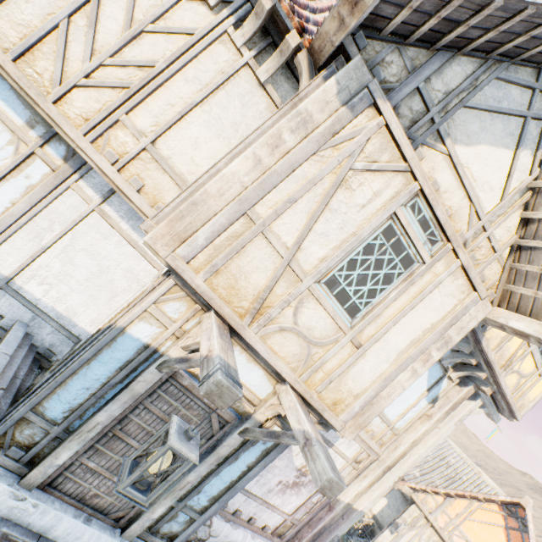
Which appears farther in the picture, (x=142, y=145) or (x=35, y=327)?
(x=35, y=327)

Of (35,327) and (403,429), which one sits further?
(403,429)

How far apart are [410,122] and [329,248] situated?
6.30ft

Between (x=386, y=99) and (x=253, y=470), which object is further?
(x=253, y=470)

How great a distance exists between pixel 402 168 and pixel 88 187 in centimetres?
440

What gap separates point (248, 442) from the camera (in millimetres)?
3840

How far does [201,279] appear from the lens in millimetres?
2977

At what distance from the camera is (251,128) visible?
12.7ft

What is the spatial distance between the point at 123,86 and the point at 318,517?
8.95 meters

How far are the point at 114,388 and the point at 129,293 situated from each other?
1.72m

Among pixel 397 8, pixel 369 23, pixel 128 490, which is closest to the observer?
pixel 128 490

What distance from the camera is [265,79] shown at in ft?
12.1

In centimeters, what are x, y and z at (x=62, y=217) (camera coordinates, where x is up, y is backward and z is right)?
(81, -407, -313)

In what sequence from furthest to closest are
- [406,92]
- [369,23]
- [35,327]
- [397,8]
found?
[35,327], [406,92], [369,23], [397,8]

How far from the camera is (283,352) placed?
137 inches

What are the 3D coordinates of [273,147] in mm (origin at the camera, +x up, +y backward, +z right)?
(1314, -2891, 23)

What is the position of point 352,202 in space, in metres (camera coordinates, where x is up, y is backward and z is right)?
(0.82, -3.25, 0.98)

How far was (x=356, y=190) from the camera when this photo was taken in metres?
3.22

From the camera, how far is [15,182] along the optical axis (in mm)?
3840

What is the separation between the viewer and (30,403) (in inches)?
119

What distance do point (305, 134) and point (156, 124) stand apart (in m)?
2.05

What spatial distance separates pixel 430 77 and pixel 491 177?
1684 mm

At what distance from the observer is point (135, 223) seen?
432 cm
